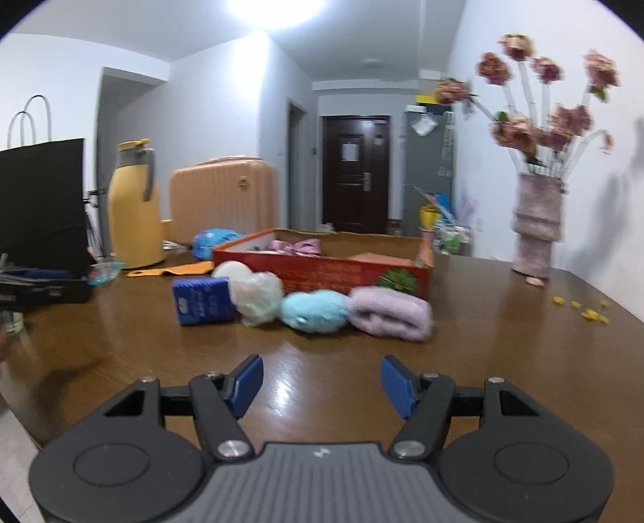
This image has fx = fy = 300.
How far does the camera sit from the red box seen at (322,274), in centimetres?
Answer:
Roughly 39.7 cm from the viewpoint.
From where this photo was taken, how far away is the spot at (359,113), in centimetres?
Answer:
I'd say 427.9 cm.
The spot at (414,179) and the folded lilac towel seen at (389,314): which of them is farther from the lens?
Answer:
The spot at (414,179) is farther.
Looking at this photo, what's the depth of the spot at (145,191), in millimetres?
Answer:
Approximately 568 mm.
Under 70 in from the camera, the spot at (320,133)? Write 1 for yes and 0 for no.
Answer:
0
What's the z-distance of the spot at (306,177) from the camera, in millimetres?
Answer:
The depth is 4290 mm.
